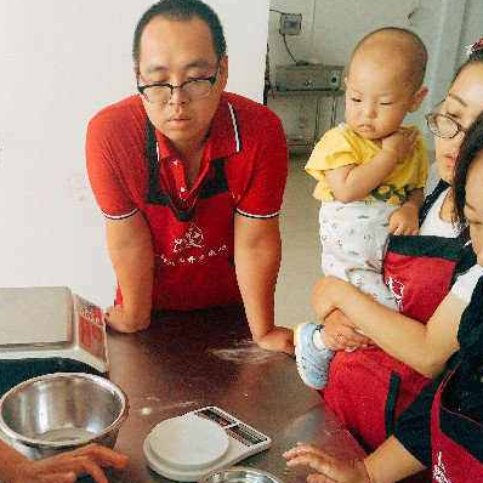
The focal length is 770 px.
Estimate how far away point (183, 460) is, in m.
1.171
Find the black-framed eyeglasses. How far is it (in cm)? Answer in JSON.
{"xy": [185, 87], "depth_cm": 146.4}
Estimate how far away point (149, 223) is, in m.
1.681
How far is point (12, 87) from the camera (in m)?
2.283
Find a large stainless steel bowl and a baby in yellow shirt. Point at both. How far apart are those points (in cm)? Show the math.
Large stainless steel bowl: at (61, 413), depth ~ 133.1 cm
Baby in yellow shirt: at (367, 176), depth ~ 157.4 cm
Gap across the image ~ 74.9 cm
Depth gap = 157.4 - 133.1 = 24.3 cm
Total distance = sqrt(gap across the image**2 + depth gap**2) = sqrt(74.9**2 + 24.3**2) = 78.7 cm
